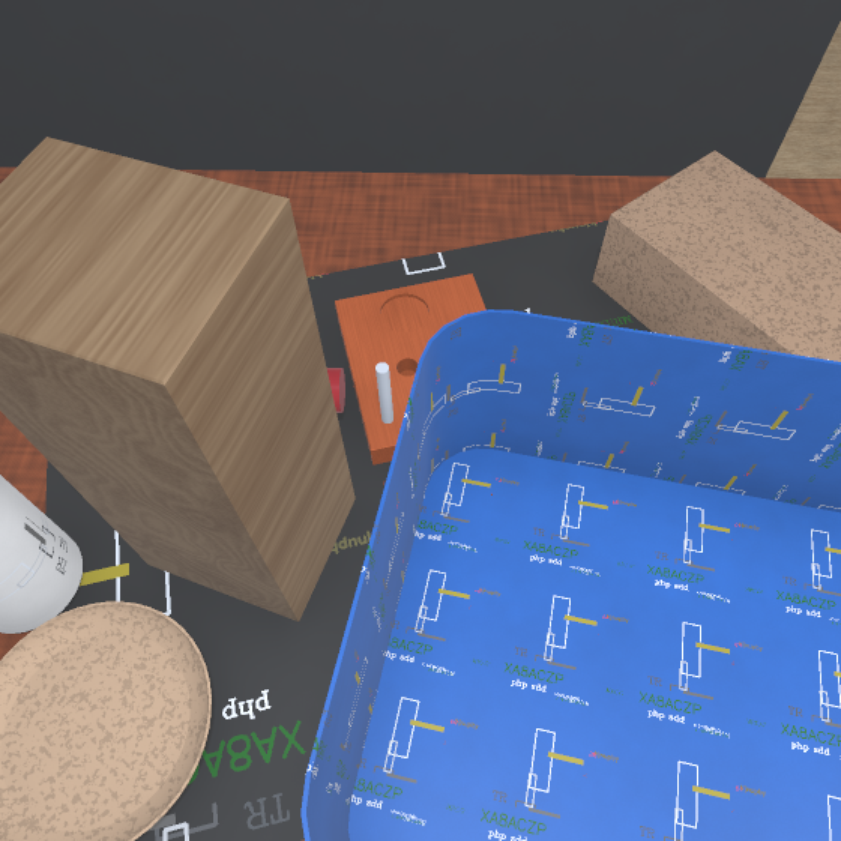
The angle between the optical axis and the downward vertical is 31°.
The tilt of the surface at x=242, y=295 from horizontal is 90°.
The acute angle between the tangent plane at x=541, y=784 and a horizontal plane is 0°.
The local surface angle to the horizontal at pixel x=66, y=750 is 0°.
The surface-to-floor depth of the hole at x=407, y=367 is 1.4 cm.
